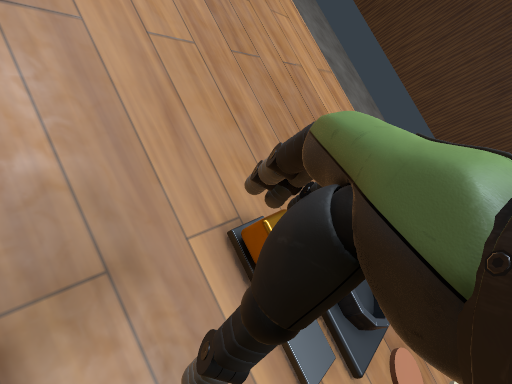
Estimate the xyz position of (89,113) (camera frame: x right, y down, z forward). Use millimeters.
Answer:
(-150, -71, 299)

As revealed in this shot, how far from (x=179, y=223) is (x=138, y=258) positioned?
55 millimetres

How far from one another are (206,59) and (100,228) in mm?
306

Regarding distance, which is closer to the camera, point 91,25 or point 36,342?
point 36,342

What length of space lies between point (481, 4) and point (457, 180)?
7462 millimetres

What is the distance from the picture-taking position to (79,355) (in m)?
0.215

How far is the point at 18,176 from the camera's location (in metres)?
0.236

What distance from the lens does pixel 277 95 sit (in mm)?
576

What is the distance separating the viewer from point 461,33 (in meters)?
5.874

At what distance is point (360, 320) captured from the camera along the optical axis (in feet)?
1.315

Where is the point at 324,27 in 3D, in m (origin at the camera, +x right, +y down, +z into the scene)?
(0.894, -2.147, 4.321)

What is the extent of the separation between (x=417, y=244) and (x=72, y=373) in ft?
0.758

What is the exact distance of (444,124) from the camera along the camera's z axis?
629.9cm

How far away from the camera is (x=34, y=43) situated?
0.291 meters

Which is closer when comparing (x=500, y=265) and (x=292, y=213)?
(x=500, y=265)

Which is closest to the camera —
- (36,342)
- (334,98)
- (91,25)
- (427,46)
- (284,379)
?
(36,342)

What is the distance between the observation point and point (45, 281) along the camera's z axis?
0.720 feet

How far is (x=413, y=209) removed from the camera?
0.066 m

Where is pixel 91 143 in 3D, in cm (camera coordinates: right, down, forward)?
(-14.3, -4.2, 28.7)

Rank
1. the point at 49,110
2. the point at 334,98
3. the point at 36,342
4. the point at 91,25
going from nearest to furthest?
1. the point at 36,342
2. the point at 49,110
3. the point at 91,25
4. the point at 334,98

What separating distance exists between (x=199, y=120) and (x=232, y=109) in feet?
0.246

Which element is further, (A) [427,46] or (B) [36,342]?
(A) [427,46]
